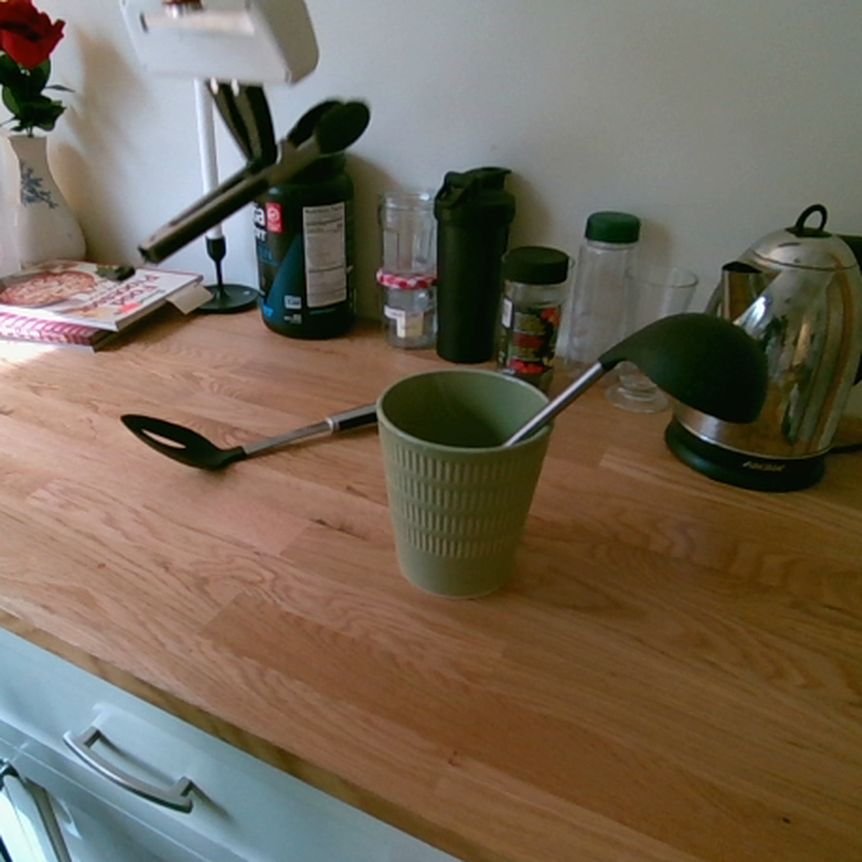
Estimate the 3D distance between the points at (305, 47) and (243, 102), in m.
0.093
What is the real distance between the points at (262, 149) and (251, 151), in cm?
1.2
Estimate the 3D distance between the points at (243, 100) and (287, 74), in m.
0.082
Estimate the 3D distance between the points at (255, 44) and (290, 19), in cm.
3.5
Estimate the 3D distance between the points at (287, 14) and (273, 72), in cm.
4.3
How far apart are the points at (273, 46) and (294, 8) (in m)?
0.032
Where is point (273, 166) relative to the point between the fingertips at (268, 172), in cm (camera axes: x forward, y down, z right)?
-0.7, -0.3, 0.6
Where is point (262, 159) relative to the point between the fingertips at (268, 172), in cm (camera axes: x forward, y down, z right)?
-2.3, -0.3, -0.2
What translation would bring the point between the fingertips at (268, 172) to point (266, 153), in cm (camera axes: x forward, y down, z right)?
-2.2, -0.9, 0.2
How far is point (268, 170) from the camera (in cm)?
69.6
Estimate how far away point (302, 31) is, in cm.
56.3
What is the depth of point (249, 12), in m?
0.542
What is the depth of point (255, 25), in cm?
55.5
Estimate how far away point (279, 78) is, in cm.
57.9
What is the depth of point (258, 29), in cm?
55.3
